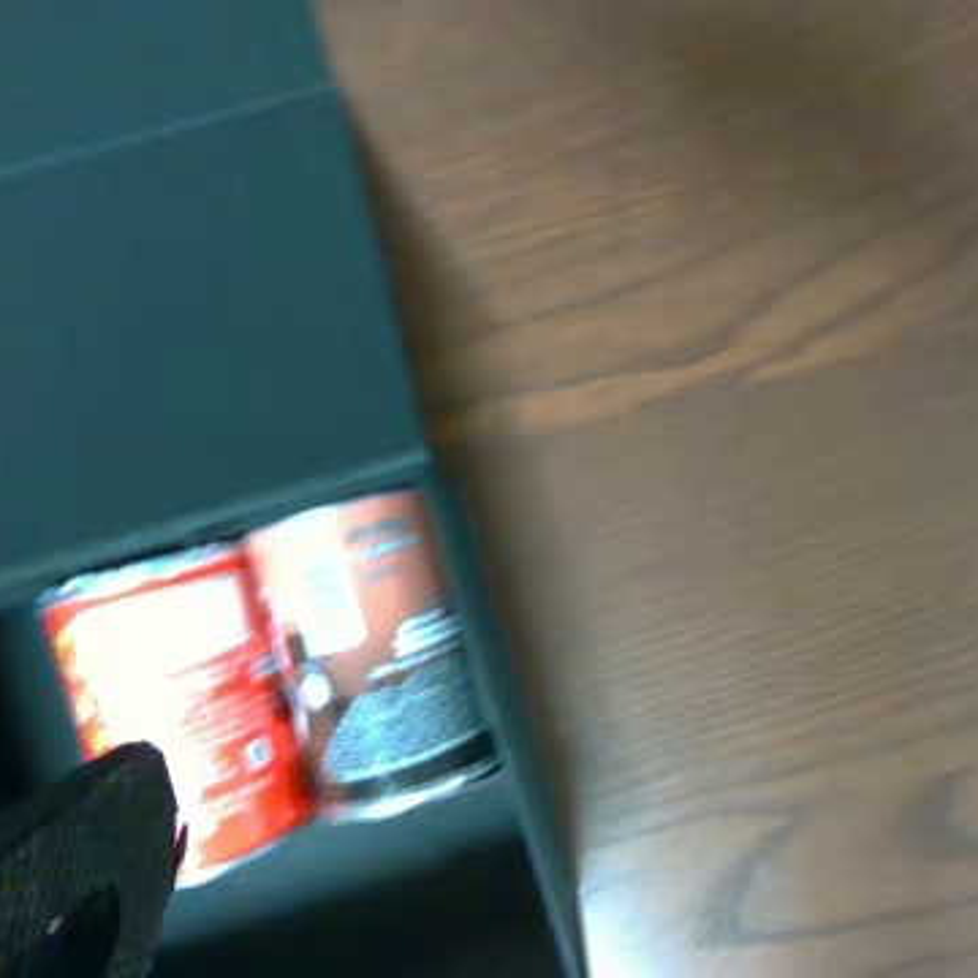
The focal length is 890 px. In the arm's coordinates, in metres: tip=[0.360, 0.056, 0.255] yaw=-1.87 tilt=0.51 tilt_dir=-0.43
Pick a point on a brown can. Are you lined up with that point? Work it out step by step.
Brown can: at (354, 585)
Spot straight below the gripper: (545, 619)
Error right in the image ≈ -0.063 m
Error up in the image ≈ 0.016 m
Image right, in the arm's axes = (cos(yaw), sin(yaw)) = (cos(-1.87), sin(-1.87)) = (-0.295, -0.956)
Image up, in the arm's axes = (-sin(yaw), cos(yaw)) = (0.956, -0.295)
Move = error right · image right + error up · image up = -0.063 · (-0.295, -0.956) + 0.016 · (0.956, -0.295) = (0.034, 0.056) m
Goal = tip + move = (0.360, 0.056) + (0.034, 0.056) = (0.394, 0.112) m
Distance to move = √(0.034² + 0.056²) = 0.066 m
Lined up (within 0.02 m)? 0.066 ≥ 0.02, so no
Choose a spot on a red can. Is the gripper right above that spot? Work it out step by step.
Red can: at (158, 623)
Spot straight below the gripper: (545, 619)
Error right in the image ≈ -0.125 m
Error up in the image ≈ 0.004 m
Image right, in the arm's axes = (cos(yaw), sin(yaw)) = (cos(-1.87), sin(-1.87)) = (-0.295, -0.956)
Image up, in the arm's axes = (-sin(yaw), cos(yaw)) = (0.956, -0.295)
Move = error right · image right + error up · image up = -0.125 · (-0.295, -0.956) + 0.004 · (0.956, -0.295) = (0.041, 0.118) m
Goal = tip + move = (0.360, 0.056) + (0.041, 0.118) = (0.401, 0.174) m
Distance to move = √(0.041² + 0.118²) = 0.125 m
Lined up (within 0.02 m)? 0.125 ≥ 0.02, so no
